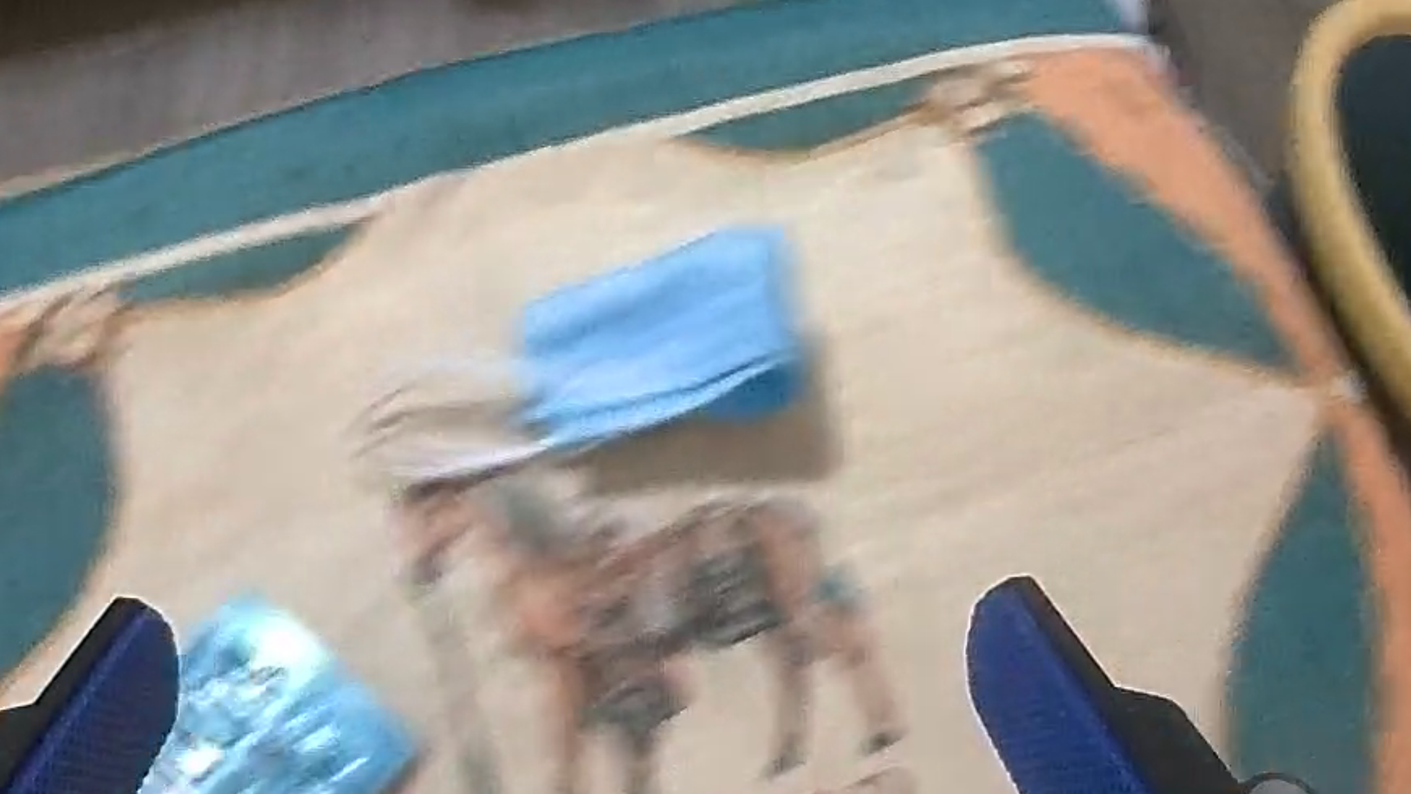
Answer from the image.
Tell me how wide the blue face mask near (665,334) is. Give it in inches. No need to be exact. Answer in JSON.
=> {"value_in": 2}
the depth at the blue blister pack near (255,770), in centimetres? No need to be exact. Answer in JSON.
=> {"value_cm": 23}
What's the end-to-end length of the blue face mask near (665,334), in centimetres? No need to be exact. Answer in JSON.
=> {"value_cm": 8}
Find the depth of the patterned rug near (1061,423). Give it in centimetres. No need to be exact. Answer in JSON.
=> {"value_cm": 27}
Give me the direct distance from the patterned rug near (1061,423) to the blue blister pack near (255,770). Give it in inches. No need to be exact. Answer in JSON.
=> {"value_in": 10}
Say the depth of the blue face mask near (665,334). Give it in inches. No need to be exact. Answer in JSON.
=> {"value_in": 11}
